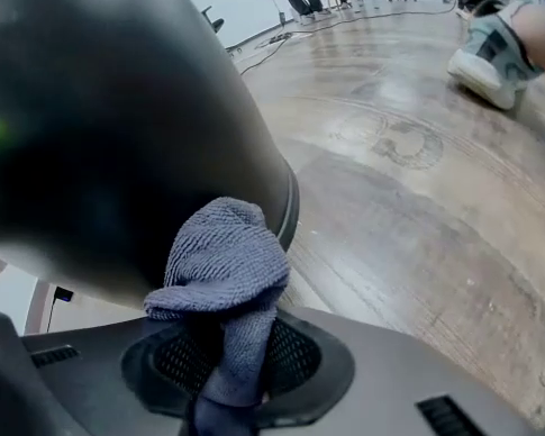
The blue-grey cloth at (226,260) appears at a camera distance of 7cm.
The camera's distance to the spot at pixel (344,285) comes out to 10cm.
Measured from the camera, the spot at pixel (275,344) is 8cm away.
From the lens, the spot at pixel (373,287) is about 9cm away.
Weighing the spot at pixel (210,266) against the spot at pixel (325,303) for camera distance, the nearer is the spot at pixel (210,266).
